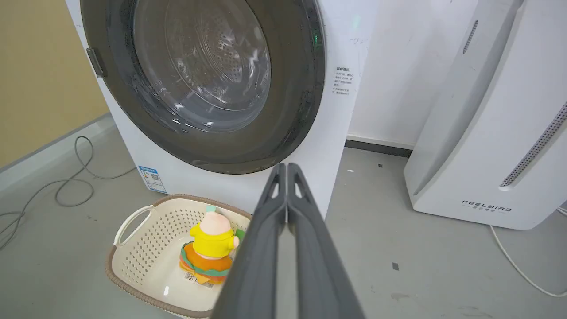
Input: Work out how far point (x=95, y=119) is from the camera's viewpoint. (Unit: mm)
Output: Around 1052 mm
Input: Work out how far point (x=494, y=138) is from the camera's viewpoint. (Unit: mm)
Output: Around 511 mm
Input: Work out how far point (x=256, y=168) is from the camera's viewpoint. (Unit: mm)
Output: Around 482 mm
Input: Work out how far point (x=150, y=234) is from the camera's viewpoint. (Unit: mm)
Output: Around 548 mm
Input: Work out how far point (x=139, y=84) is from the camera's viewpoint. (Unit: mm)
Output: Around 481 mm
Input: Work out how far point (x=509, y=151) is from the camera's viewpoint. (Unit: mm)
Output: Around 518 mm
